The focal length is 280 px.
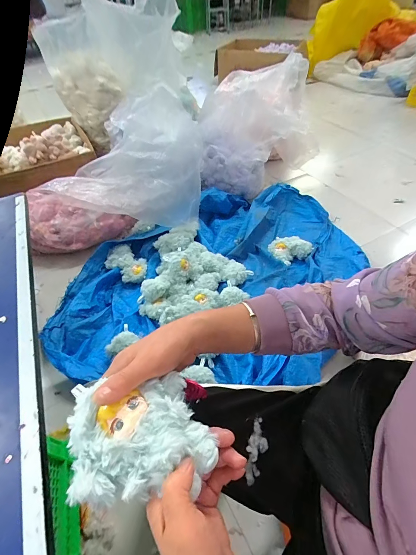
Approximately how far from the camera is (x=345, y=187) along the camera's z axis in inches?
60.82

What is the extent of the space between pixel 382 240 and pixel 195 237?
0.843 m

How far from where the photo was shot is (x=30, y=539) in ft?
0.845

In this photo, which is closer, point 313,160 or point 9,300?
point 9,300

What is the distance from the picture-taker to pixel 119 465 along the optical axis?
243 mm

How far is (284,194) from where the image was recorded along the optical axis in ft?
4.250

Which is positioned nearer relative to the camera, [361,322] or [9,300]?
[361,322]

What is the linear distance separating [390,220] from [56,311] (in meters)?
1.539

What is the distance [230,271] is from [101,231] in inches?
22.59

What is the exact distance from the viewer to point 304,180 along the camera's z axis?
1.712 meters

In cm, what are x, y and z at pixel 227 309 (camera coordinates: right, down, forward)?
(2.4, 4.0, 35.4)

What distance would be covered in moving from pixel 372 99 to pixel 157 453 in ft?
7.975

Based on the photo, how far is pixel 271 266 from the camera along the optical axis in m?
1.163

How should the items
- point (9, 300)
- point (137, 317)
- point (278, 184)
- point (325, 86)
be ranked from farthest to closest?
point (325, 86), point (278, 184), point (137, 317), point (9, 300)

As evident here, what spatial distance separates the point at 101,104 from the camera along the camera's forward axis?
139.8 cm

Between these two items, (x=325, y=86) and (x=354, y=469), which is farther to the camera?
(x=325, y=86)

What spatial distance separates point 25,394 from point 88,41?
1426 millimetres

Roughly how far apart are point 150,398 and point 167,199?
96.5 cm

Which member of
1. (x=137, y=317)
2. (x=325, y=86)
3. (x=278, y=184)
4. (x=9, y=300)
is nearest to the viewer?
(x=9, y=300)

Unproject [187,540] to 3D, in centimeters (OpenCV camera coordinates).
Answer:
(-1.5, 19.3, 20.8)

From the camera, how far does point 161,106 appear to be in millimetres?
1052

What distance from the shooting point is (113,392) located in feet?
0.845

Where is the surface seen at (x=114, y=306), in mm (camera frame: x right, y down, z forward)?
(-354, 110, 1070)
